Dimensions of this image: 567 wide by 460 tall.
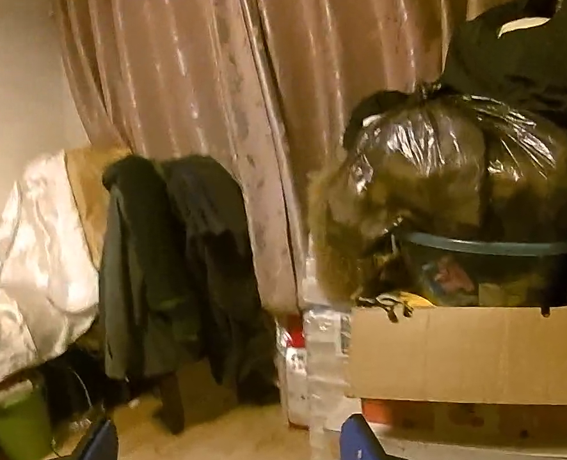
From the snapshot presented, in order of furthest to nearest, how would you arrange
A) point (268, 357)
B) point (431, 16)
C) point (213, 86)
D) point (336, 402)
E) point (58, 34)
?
point (58, 34), point (213, 86), point (268, 357), point (431, 16), point (336, 402)

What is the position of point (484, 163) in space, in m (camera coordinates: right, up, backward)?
(0.246, 0.093, -0.437)

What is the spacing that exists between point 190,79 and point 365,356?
144.9 centimetres

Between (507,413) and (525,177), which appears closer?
(525,177)

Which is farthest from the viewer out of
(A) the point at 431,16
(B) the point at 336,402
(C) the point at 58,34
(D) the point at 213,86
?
(C) the point at 58,34

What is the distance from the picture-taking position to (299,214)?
50.17 inches

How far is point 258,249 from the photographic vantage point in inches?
49.66

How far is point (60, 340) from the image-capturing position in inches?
49.69

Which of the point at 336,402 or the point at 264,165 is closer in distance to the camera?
the point at 336,402

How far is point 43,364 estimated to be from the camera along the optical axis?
49.06 inches

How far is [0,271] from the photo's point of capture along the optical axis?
1343mm

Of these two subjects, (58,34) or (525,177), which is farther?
(58,34)

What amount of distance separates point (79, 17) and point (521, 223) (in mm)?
2392

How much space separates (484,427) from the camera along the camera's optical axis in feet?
1.77

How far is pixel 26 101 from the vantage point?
1.94 meters

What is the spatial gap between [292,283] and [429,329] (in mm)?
752

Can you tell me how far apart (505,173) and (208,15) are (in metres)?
1.29

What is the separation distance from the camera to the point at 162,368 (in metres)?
1.20

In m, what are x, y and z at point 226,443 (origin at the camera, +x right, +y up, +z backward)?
(-0.196, -0.767, -1.258)

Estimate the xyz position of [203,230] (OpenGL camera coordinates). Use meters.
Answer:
(-0.242, 0.000, -1.180)

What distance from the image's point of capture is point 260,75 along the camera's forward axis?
126.7cm

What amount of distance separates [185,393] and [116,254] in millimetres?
636

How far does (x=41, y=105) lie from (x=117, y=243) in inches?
60.08
